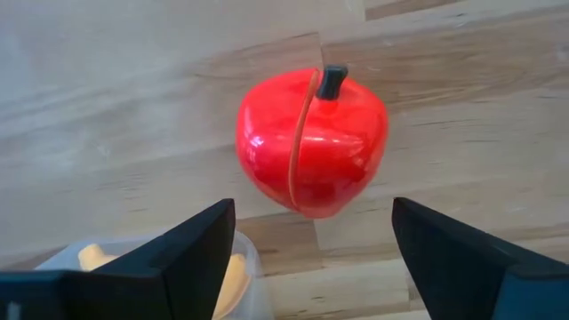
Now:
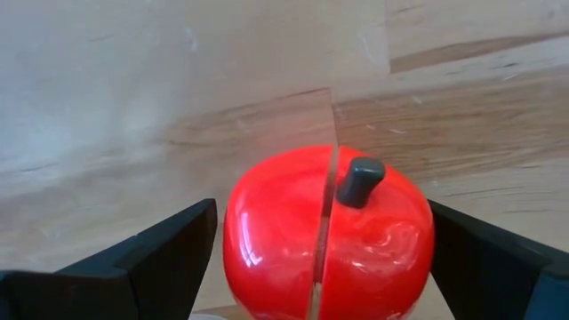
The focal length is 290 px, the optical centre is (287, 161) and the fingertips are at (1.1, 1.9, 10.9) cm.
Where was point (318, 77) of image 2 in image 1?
[310, 22]
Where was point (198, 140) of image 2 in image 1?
[217, 73]
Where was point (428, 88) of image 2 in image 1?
[396, 33]
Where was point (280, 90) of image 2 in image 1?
[280, 33]
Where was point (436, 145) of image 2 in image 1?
[404, 81]
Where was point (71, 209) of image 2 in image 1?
[120, 130]
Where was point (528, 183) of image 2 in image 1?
[481, 116]
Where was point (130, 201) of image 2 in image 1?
[165, 124]
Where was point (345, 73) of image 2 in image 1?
[330, 20]
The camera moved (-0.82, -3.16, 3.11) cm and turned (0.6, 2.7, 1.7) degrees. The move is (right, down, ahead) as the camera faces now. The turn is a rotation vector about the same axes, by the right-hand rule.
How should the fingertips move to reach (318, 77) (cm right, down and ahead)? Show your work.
In image 1: (310, 22)
Lens distortion: small
With the camera's turn undone = (310, 22) rotated by (-0.6, -2.7, -1.7) degrees = (292, 26)
Disparity in y = 26 − 77 = -51 px
Pixels from centre = 26 − 161 = -135 px
Depth = (focal length × move down − pixels from centre × move ahead) / disparity = (290 × (-3.16) − (-135) × 3.11) / (-51) = (-916.4 − (-419.85)) / (-51) = -496.55 / (-51) = 9.7 cm
Right of the camera = (x − centre x) × depth / focal length = (318 − 287) × 9.7 / 290 = 1.0 cm
Down from the camera = (y − centre y) × depth / focal length = (77 − 161) × 9.7 / 290 = -2.8 cm
Offset = (right, down, depth) − fingertips = (1.0, -2.8, 9.7) − (1.1, 1.9, 10.9) = (-0.1, -4.7, -1.2) cm
Between the fingers? no
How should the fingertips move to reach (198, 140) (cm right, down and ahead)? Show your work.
In image 1: (217, 73)
Lens distortion: small
With the camera's turn undone = (217, 73) rotated by (-0.6, -2.7, -1.7) degrees = (200, 78)
Disparity in y = 78 − 140 = -62 px
Pixels from centre = 78 − 161 = -83 px
Depth = (focal length × move down − pixels from centre × move ahead) / disparity = (290 × (-3.16) − (-83) × 3.11) / (-62) = (-916.4 − (-258.13)) / (-62) = -658.27 / (-62) = 10.6 cm
Right of the camera = (x − centre x) × depth / focal length = (198 − 287) × 10.6 / 290 = -3.3 cm
Down from the camera = (y − centre y) × depth / focal length = (140 − 161) × 10.6 / 290 = -0.8 cm
Offset = (right, down, depth) − fingertips = (-3.3, -0.8, 10.6) − (1.1, 1.9, 10.9) = (-4.4, -2.7, -0.3) cm
Between the fingers? no
